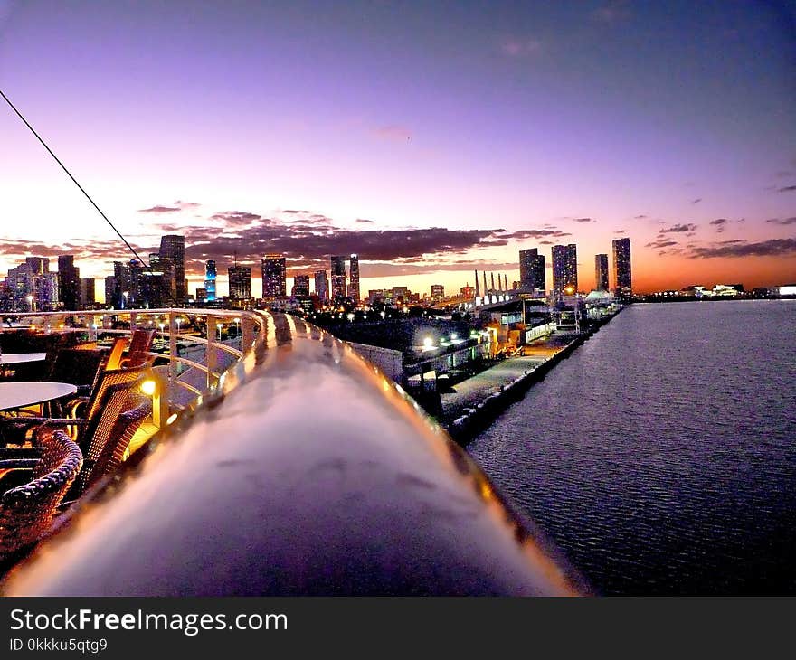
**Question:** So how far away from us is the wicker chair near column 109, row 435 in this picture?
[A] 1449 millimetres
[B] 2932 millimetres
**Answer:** B

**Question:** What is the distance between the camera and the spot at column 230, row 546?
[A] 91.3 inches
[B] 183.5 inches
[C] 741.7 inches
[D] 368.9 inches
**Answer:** A

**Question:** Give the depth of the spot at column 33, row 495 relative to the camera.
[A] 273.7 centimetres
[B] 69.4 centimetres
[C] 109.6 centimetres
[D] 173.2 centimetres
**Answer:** A

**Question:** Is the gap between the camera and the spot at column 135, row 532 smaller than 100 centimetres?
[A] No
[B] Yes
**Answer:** A

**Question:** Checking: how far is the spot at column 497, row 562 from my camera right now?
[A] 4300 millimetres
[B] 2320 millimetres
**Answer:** B

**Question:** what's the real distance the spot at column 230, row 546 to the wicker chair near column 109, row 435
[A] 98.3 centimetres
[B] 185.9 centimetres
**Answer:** A

